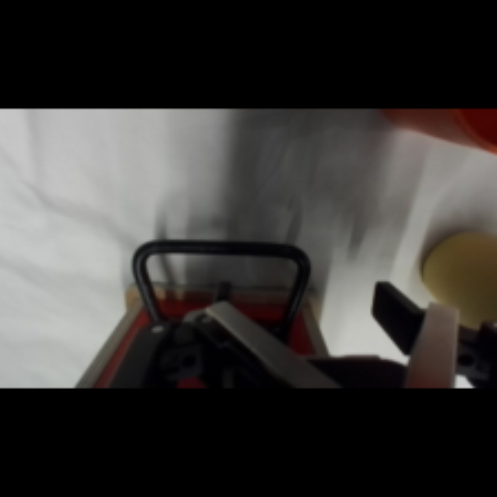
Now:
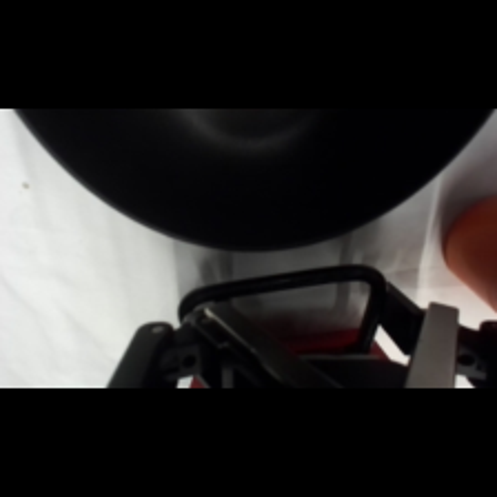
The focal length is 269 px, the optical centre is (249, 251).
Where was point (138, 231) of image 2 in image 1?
out of view
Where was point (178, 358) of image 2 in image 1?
on the gripper
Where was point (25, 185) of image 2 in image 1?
out of view
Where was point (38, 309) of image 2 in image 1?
out of view
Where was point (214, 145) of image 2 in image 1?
out of view
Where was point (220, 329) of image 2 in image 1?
on the gripper
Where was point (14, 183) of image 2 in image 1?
out of view
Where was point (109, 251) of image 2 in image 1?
out of view
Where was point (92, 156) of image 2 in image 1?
out of view
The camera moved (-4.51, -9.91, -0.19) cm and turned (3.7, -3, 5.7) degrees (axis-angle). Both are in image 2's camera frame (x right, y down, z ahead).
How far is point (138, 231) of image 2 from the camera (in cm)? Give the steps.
Match in image 1: out of view, so can't triangulate
Depth by eye: about 16.8 cm
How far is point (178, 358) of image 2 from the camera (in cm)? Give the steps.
Match in image 1: it moves with the camera, so can't triangulate
Depth by eye: about 10.2 cm
